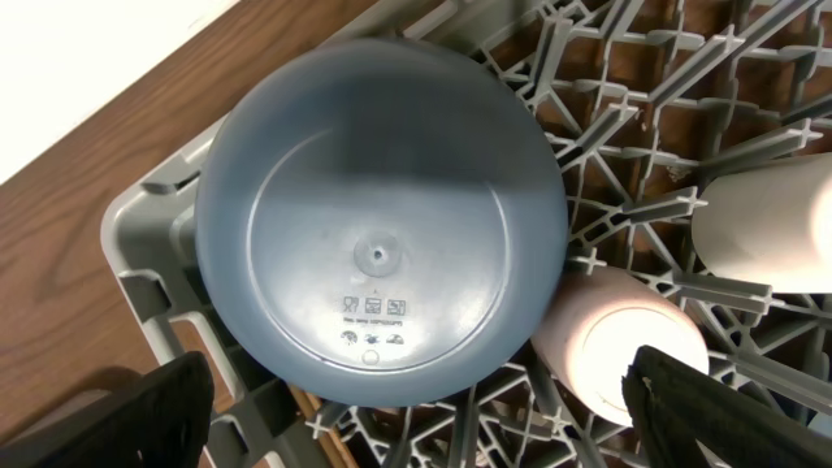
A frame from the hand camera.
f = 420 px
Gripper needs to go left or right to reach the white cup at (611,317)? Reply in plain English. Answer: Relative to the gripper, the white cup at (611,317) is on the right.
What's the z-distance of the white cup at (611,317) from the camera? A rough figure will do. Reply in plain English. Answer: The photo places the white cup at (611,317) at a depth of 178 millimeters.
